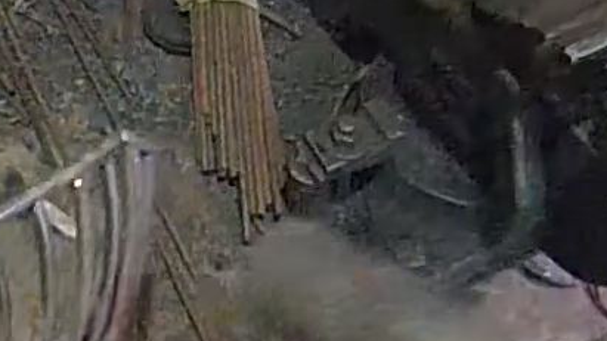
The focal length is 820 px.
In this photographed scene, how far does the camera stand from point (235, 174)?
577 mm

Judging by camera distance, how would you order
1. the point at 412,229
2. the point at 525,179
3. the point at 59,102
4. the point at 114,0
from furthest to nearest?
the point at 114,0 → the point at 59,102 → the point at 412,229 → the point at 525,179

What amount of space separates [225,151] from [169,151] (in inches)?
1.87

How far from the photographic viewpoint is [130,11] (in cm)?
67.7

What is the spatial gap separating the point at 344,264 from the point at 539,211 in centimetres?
13.6

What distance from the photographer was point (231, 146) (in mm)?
587

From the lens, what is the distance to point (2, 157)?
0.58 m

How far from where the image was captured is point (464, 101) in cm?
50.8

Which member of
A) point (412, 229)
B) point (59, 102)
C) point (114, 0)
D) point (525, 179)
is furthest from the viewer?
point (114, 0)

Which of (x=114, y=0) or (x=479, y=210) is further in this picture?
(x=114, y=0)

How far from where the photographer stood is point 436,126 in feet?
1.76

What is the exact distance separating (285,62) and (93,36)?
0.16 meters

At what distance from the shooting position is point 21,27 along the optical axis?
0.65 meters

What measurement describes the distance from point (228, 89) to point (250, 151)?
2.15 inches

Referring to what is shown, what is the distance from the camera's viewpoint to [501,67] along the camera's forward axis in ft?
1.51

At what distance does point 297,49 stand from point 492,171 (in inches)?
8.73

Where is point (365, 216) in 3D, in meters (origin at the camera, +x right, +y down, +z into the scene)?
(0.040, 0.031, 0.571)

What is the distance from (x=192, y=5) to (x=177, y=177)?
14.7cm

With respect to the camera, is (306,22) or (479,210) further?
(306,22)

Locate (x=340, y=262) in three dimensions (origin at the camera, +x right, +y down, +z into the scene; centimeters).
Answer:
(2.4, 6.2, 57.7)

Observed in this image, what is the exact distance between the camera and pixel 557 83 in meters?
0.42

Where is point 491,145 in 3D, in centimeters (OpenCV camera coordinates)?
(10.7, -1.5, 49.7)

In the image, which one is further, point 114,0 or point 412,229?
point 114,0
